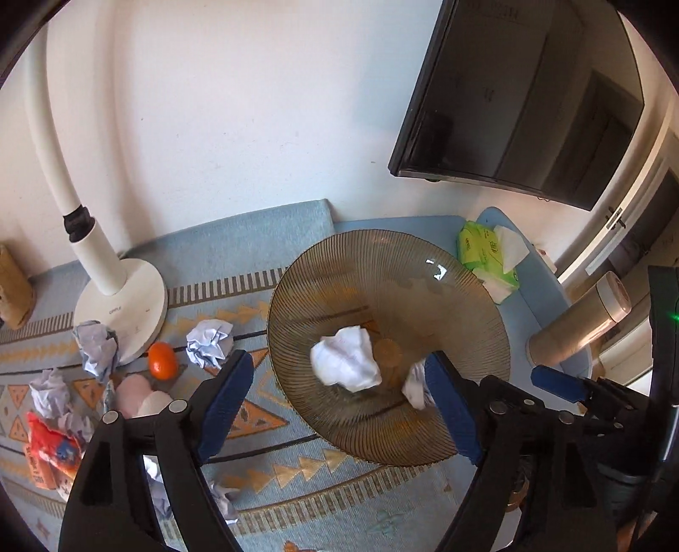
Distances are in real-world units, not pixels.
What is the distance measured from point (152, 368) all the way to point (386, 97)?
0.416 metres

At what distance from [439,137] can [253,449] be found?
0.372 meters

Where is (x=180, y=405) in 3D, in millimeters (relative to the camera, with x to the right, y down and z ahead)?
(-52, 40, 68)

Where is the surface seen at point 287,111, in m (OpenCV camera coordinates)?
(-0.057, -0.198, 0.252)

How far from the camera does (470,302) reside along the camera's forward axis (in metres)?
0.301

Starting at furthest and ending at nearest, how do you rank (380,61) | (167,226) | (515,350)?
(515,350)
(167,226)
(380,61)

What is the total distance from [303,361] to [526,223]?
87.7cm

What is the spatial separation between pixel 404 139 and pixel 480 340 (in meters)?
0.244

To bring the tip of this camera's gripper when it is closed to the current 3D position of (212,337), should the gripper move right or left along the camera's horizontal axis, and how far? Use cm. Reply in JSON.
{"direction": "left", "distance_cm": 11.9}

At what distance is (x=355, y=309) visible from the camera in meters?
0.332

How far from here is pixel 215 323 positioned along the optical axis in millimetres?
241

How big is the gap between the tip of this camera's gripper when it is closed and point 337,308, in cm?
19.4

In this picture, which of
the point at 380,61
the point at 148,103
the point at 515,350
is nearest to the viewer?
the point at 148,103

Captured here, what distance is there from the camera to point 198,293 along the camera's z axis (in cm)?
30.3

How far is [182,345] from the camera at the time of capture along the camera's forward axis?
0.260 m

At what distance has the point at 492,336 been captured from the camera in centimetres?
27.0

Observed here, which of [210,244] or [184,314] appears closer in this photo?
[184,314]

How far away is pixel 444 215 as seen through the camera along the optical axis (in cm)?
52.4

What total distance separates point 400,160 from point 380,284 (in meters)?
0.163

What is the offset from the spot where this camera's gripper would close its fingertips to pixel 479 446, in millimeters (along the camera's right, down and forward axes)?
(42, 13, -74)

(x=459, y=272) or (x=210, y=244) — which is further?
(x=210, y=244)

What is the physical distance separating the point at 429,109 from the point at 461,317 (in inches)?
9.69

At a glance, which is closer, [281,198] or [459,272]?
[459,272]

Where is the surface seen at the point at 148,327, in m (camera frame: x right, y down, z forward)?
(-0.220, 0.052, 0.244)

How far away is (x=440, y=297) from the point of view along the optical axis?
324mm

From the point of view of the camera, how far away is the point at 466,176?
11.16 inches

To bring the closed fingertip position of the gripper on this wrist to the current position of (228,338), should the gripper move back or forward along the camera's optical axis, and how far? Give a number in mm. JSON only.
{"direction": "forward", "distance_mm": 120}
